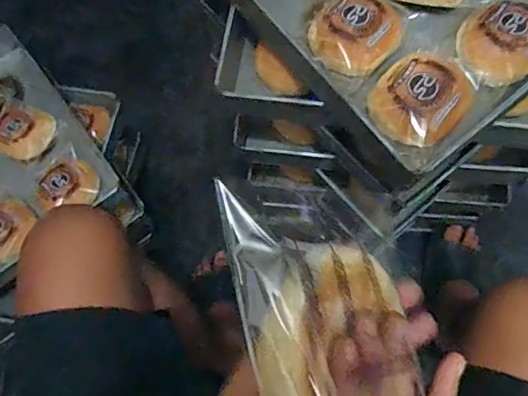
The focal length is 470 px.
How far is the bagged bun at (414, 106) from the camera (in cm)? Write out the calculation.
Endpoints: (455, 62), (383, 134)
Real size ≈ 10.1 cm
Size in pixels = √((455 - 383)² + (134 - 62)²) = 102 px
Depth = focal length · real size / size in pixels = 470 · 10.1 / 102 = 46.5 cm
